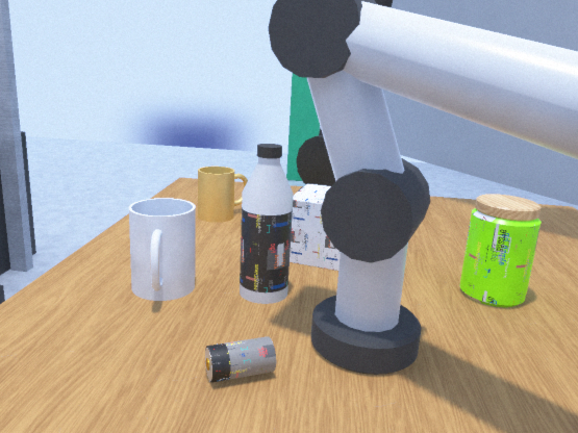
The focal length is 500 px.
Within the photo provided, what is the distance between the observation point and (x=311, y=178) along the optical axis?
3.211ft

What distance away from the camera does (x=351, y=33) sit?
41.7 cm

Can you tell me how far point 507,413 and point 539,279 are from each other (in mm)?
348

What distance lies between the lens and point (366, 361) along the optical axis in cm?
48.4

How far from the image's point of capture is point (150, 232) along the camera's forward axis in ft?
1.90

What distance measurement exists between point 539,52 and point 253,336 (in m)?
0.38

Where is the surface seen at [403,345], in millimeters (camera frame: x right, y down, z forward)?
(110, 123, 488)

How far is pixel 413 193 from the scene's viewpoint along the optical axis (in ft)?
1.51

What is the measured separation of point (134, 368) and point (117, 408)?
0.06m

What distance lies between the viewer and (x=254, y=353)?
463 mm

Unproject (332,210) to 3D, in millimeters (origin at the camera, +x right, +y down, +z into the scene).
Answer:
(41, -6, 466)

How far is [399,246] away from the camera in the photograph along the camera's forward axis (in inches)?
17.65

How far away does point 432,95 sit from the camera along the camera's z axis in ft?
1.26

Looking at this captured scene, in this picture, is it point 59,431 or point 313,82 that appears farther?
point 313,82

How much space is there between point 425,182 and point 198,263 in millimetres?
359

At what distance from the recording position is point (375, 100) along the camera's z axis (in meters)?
0.46

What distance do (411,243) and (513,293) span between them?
0.786ft

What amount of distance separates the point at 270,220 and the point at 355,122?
0.18 meters

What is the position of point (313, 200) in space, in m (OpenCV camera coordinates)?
(0.036, -0.024, 0.719)
